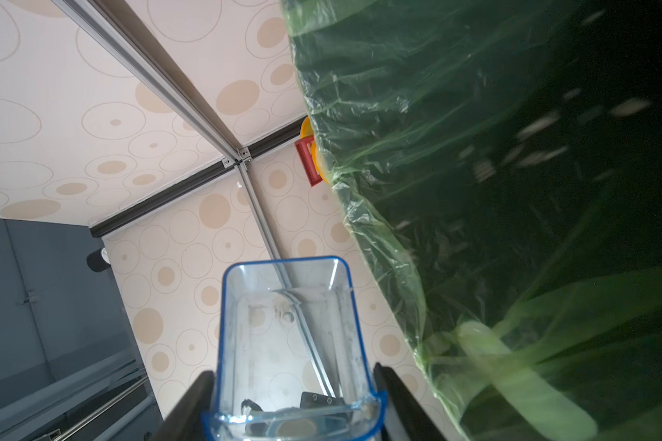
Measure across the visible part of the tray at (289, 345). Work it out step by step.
True span ≈ 5.2 cm
Edge pixels: (217, 362), (367, 362)
Apparent span = 367 - 217 = 150 px
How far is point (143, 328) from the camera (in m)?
0.844
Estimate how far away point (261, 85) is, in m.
0.595
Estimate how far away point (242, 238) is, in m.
0.820
